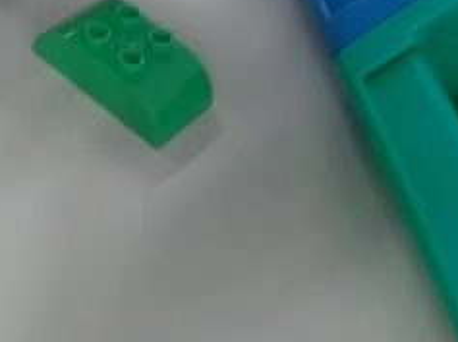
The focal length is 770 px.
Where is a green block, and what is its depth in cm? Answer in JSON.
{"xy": [126, 60], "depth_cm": 26.1}
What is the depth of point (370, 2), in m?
0.268
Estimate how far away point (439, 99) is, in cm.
24.2
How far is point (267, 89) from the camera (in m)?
0.300
